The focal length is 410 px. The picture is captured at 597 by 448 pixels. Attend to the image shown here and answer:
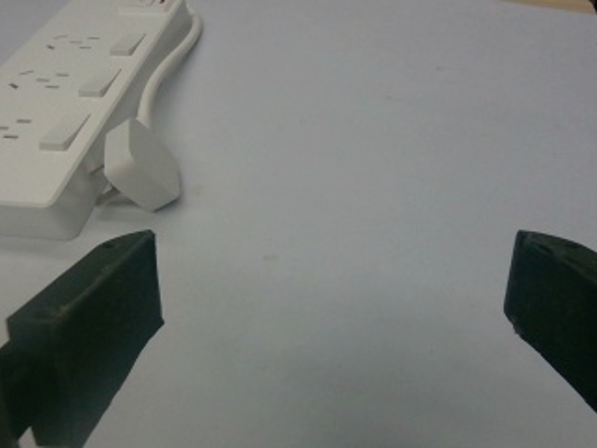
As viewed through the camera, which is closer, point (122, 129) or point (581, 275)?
point (581, 275)

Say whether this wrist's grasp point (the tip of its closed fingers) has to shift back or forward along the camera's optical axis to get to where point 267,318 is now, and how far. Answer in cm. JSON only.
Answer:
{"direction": "forward", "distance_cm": 5.1}

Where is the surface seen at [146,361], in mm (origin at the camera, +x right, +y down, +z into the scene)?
(-58, 52, 153)

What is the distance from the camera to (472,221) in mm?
194

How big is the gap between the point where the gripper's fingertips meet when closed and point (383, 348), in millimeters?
64

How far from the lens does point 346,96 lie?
0.26m

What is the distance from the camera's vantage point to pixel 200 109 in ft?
0.83

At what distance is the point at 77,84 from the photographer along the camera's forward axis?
0.752 ft

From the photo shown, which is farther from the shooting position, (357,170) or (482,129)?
(482,129)

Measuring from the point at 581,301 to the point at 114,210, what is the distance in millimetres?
193

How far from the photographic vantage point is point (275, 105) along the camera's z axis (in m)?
0.25

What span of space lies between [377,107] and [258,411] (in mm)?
188

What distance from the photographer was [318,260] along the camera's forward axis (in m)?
0.18

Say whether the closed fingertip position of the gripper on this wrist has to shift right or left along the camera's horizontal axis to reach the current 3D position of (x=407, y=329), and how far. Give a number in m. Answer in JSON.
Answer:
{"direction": "right", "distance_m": 0.035}

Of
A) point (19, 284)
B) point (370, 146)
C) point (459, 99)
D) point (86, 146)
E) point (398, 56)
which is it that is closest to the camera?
point (19, 284)

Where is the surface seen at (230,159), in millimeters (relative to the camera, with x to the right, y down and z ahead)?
(-38, -35, 223)

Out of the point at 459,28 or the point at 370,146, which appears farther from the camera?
the point at 459,28

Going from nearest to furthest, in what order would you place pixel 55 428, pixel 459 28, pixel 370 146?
pixel 55 428, pixel 370 146, pixel 459 28

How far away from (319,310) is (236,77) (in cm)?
18.1

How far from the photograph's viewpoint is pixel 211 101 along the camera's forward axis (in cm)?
25.8

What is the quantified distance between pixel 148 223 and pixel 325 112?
0.12 meters

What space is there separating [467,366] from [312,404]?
59 millimetres

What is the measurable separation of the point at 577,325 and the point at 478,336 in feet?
0.29

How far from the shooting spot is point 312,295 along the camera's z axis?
0.17 meters

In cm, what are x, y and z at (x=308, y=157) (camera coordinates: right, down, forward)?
(0.6, -3.7, 22.4)

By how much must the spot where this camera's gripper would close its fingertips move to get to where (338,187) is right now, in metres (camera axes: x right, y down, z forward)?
(0.013, -0.025, 0.097)

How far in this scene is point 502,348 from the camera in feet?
0.51
